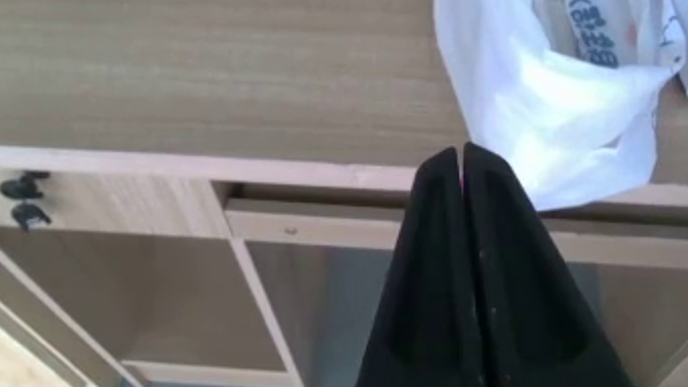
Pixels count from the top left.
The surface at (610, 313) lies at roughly 1041 millimetres from the camera.
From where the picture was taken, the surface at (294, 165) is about 475 millimetres away.
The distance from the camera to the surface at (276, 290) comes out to 804 millimetres.
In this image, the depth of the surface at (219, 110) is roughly 506 millimetres.
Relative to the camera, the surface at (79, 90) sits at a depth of 525 millimetres.
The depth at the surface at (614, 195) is 450 millimetres.
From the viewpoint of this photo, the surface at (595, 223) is 538 millimetres away.
